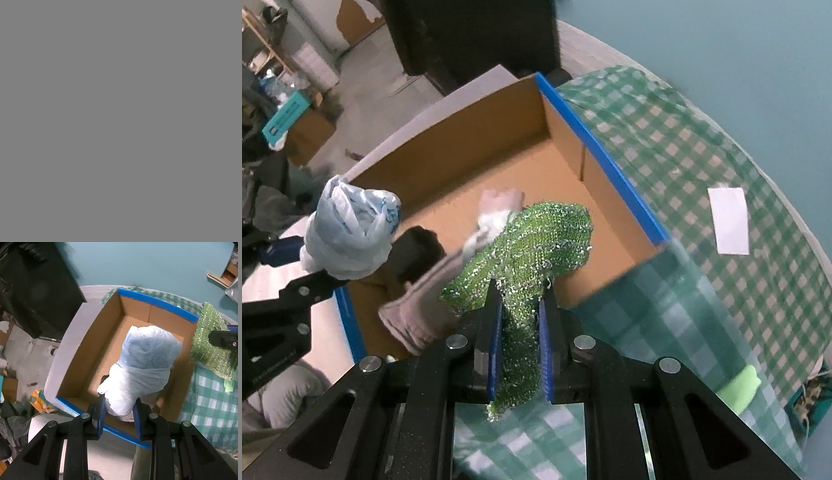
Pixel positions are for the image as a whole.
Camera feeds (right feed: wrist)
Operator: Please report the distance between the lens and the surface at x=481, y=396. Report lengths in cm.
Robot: 6.6 cm
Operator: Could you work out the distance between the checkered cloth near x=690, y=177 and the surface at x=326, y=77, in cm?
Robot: 247.3 cm
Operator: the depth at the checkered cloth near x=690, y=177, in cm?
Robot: 68.6 cm
